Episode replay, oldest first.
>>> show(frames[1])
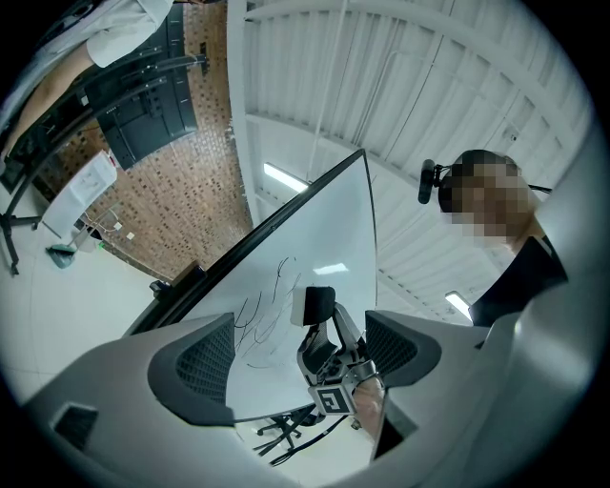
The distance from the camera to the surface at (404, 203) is five feet.
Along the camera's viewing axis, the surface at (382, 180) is five feet out.
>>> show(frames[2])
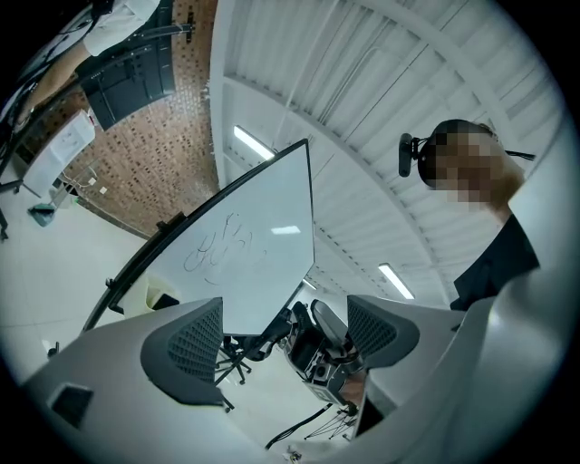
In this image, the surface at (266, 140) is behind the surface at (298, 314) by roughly six feet.
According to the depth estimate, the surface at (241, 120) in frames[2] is seven feet from the camera.
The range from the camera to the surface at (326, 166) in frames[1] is six feet.
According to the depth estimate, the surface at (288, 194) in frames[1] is nine feet from the camera.
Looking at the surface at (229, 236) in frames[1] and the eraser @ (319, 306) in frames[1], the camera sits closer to the eraser @ (319, 306) in frames[1].
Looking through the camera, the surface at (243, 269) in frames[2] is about two feet away.
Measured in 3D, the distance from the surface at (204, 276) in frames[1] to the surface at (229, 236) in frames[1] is eleven feet.
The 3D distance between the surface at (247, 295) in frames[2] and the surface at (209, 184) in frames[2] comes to twelve feet.
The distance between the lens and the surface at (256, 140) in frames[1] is seven feet.
